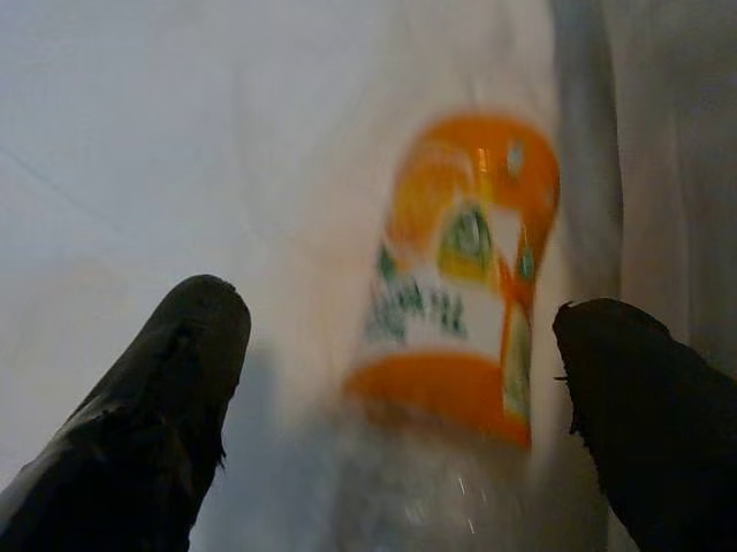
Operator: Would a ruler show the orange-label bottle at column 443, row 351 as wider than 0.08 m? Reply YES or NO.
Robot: NO
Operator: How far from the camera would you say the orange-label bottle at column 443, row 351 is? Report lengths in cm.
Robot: 12.5 cm
